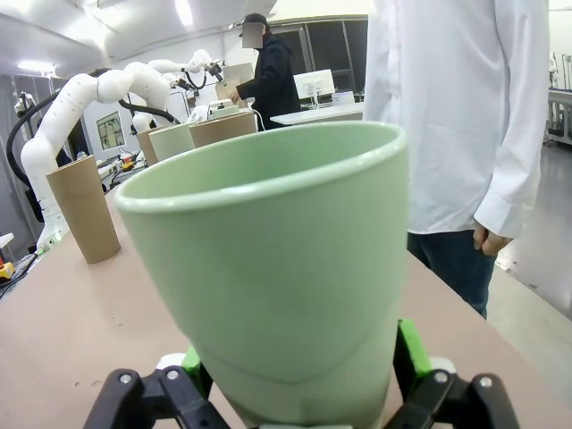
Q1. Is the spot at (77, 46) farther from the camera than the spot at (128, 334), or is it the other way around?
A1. spot at (77, 46)

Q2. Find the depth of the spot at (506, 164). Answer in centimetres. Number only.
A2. 42.0

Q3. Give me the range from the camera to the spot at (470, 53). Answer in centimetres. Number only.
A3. 40.9

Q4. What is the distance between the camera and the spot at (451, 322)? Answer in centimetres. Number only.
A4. 21.7

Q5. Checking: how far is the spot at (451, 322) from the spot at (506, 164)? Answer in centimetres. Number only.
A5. 34.7

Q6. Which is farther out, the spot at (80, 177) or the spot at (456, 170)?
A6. spot at (456, 170)

